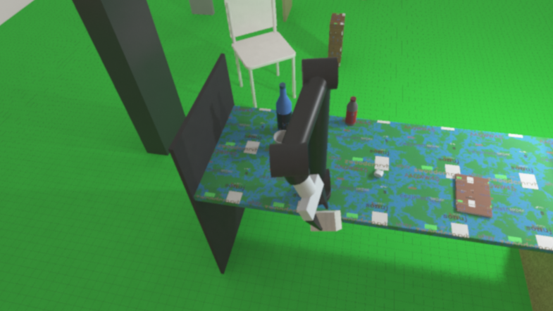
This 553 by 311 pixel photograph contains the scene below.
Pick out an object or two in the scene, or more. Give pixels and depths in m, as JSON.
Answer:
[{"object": "box", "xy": [328, 221], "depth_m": 1.219}, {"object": "book", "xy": [473, 195], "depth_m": 1.547}, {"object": "bottle", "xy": [283, 108], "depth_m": 1.726}]

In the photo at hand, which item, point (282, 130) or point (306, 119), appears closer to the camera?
point (306, 119)

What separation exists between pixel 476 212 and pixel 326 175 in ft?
2.112

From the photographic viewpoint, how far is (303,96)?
43.90 inches

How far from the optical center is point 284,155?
1.032 metres

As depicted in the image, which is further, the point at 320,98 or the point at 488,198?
the point at 488,198

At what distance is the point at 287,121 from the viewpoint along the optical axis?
5.876 ft

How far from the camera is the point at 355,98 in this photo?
5.847 feet

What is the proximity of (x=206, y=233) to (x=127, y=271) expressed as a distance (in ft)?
2.598

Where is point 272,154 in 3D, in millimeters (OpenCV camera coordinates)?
(-10, -3, 1035)

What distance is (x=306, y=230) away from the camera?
2.425 m

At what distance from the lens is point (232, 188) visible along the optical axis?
166.7 cm

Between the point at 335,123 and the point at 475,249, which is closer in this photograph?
the point at 335,123

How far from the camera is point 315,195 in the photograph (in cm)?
116.7

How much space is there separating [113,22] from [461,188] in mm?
2037

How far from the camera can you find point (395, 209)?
60.60 inches

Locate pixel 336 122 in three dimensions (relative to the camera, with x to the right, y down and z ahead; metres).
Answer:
(0.315, -0.172, 1.911)

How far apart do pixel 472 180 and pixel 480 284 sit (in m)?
0.893
